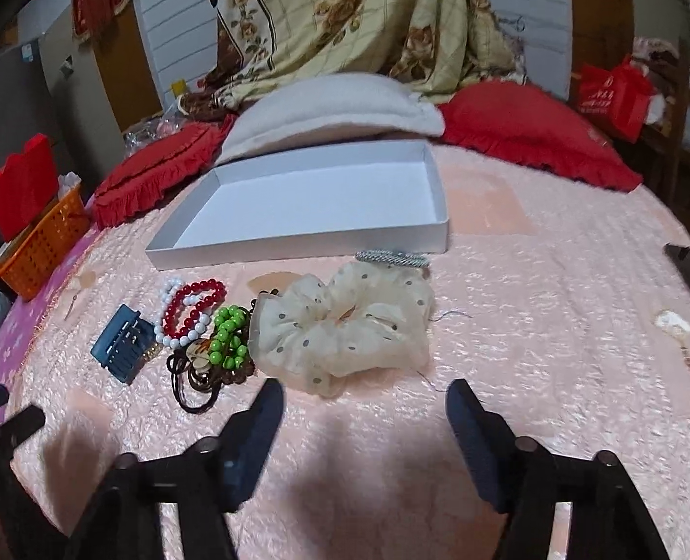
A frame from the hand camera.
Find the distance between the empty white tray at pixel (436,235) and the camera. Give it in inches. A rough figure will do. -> 10 inches
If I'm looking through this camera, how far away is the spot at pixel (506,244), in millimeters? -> 259 millimeters
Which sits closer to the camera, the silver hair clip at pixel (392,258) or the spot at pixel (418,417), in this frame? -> the spot at pixel (418,417)
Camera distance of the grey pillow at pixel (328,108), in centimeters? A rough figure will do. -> 44 centimeters
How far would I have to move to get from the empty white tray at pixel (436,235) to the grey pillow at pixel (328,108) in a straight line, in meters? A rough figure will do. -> 0.33 meters
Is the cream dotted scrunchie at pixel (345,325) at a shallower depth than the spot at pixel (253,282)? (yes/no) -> yes
